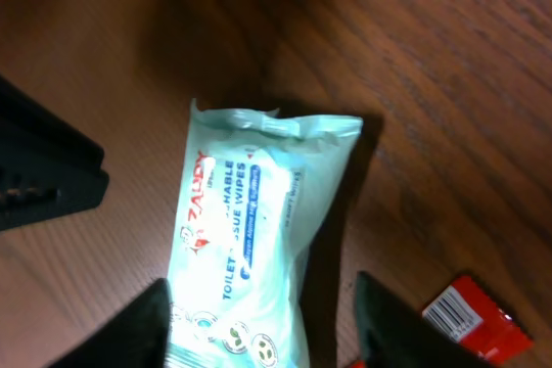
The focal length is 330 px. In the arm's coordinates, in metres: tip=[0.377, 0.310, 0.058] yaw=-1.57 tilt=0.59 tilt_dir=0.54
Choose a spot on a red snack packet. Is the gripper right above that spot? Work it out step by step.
Red snack packet: pixel (464, 315)
Where the gripper would land: (286, 278)
Offset right in the image ≈ 0.066 m
Offset up in the image ≈ -0.015 m
Image right, in the arm's axes = (cos(yaw), sin(yaw)) = (cos(-1.57), sin(-1.57)) = (0.001, -1.000)
Image up, in the arm's axes = (-sin(yaw), cos(yaw)) = (1.000, 0.001)
Move = offset right × image right + offset up × image up = 0.066 × (0.001, -1.000) + (-0.015) × (1.000, 0.001) = (-0.015, -0.066) m
Target = tip + move = (0.377, 0.310) + (-0.015, -0.066) = (0.362, 0.244) m
Distance to move = √((-0.015)² + (-0.066)²) = 0.068 m
Lined up (within 0.02 m)? 0.068 ≥ 0.02, so no
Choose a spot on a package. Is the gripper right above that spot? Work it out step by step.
Package: pixel (266, 162)
Where the gripper would land: (286, 278)
Offset right in the image ≈ -0.005 m
Offset up in the image ≈ 0.045 m
Image right, in the arm's axes = (cos(yaw), sin(yaw)) = (cos(-1.57), sin(-1.57)) = (0.001, -1.000)
Image up, in the arm's axes = (-sin(yaw), cos(yaw)) = (1.000, 0.001)
Move = offset right × image right + offset up × image up = -0.005 × (0.001, -1.000) + 0.045 × (1.000, 0.001) = (0.045, 0.005) m
Target = tip + move = (0.377, 0.310) + (0.045, 0.005) = (0.422, 0.315) m
Distance to move = √(0.045² + 0.005²) = 0.045 m
Lined up (within 0.02 m)? 0.045 ≥ 0.02, so no
